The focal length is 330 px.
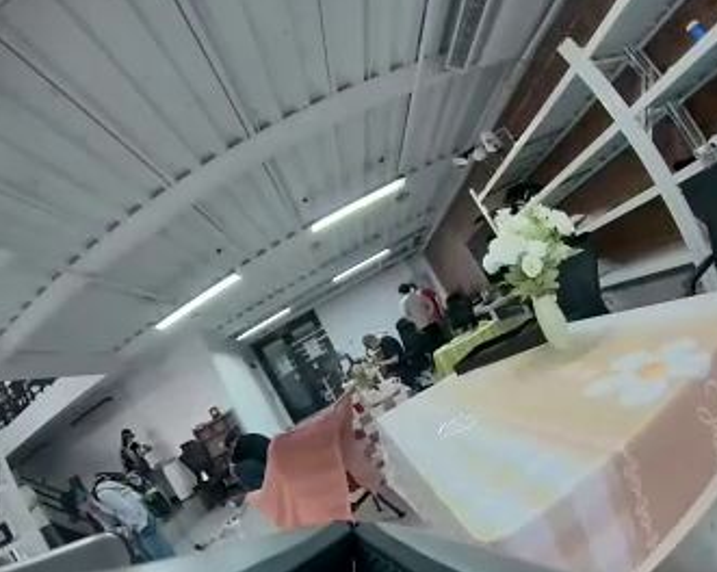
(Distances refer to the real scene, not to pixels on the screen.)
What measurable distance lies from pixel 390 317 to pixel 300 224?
217.2cm

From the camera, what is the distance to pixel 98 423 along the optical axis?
4.165 meters

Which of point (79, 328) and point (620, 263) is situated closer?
point (620, 263)

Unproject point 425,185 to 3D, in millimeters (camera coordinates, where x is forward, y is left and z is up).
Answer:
(5065, -1018, 1567)

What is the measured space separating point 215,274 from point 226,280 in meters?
0.808

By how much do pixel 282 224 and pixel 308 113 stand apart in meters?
1.763

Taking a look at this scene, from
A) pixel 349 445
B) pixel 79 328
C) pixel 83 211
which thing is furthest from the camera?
pixel 79 328

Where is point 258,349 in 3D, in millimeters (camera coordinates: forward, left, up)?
(5248, 1667, -1026)

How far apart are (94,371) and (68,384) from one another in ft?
2.640

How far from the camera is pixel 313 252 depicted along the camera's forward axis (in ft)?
17.291

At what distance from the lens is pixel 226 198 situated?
10.142 feet

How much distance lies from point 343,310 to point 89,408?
4.641m

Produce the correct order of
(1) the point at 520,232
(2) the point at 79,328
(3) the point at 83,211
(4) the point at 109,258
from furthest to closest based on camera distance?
(2) the point at 79,328
(4) the point at 109,258
(3) the point at 83,211
(1) the point at 520,232

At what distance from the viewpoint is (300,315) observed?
5.460m

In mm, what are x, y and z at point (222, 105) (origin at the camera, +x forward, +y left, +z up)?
(2144, 923, 1286)

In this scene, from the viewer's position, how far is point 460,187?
4.817 meters

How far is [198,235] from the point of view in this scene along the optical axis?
332.7cm

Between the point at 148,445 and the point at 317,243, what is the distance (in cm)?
413.4

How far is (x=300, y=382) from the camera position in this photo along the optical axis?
5.077 meters

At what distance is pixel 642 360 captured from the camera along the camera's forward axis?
0.377m

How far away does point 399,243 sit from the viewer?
582.2 cm

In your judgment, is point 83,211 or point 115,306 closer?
point 83,211

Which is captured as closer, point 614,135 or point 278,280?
point 614,135
